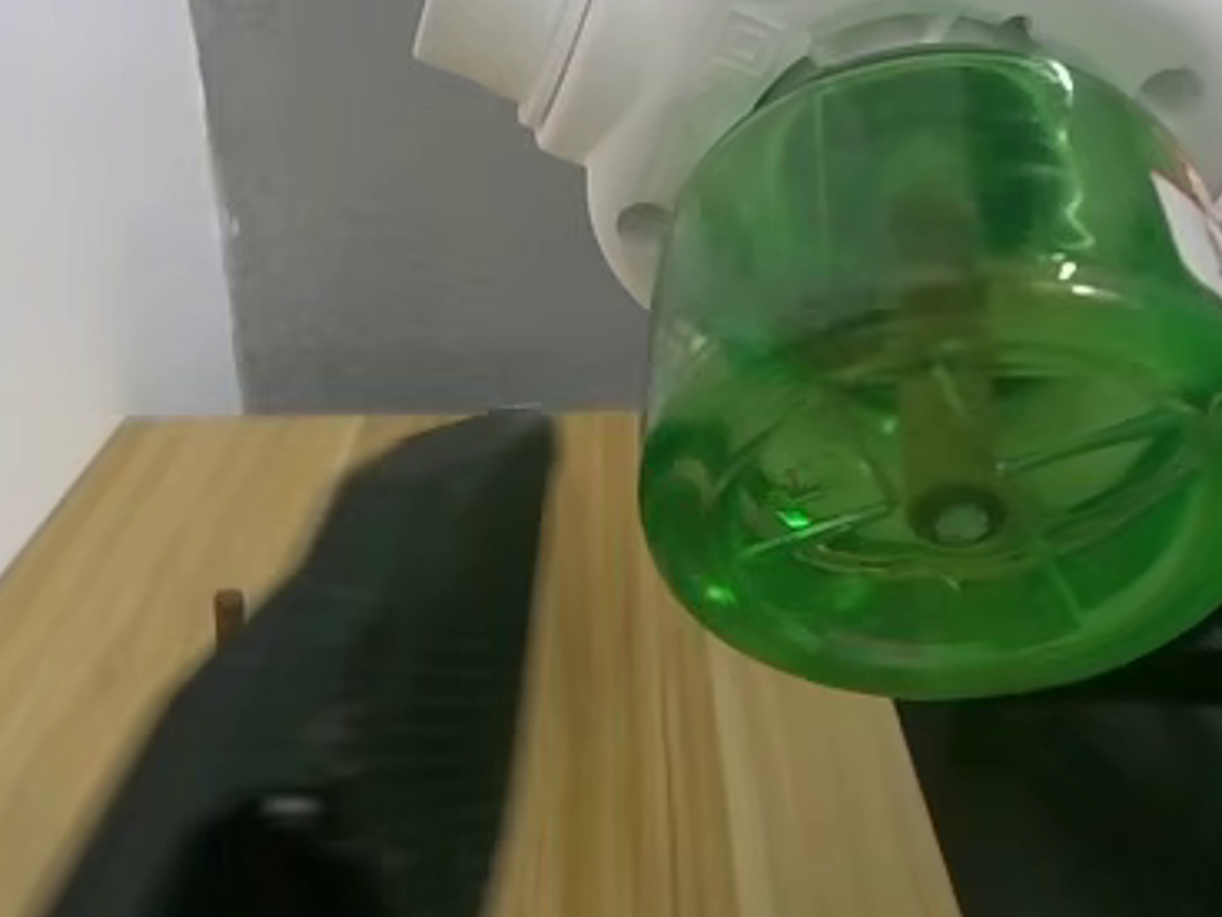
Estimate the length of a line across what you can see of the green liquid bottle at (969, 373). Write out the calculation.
Real size ≈ 5.1 cm
Edges: (969, 51), (969, 696)
Size in the image = 696 − 51 = 645 px
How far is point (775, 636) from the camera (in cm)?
10.6
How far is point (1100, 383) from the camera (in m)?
0.09
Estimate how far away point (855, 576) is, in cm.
10.1
